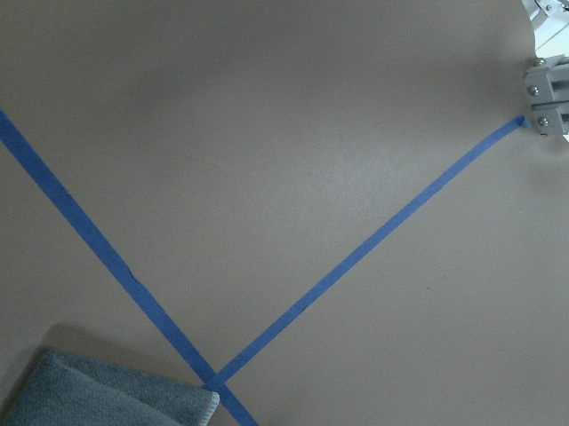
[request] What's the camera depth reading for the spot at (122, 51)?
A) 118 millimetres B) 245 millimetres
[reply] B
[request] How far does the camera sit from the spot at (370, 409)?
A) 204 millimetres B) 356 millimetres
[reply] B
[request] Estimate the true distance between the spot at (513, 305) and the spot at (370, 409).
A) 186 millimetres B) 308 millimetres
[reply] A
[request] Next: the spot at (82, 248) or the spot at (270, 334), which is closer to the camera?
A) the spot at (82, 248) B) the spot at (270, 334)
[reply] A
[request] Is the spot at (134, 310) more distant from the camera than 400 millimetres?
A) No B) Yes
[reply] A
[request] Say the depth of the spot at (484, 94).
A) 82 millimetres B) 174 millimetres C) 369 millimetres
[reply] C
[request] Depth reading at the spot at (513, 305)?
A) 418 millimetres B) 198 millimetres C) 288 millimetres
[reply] A
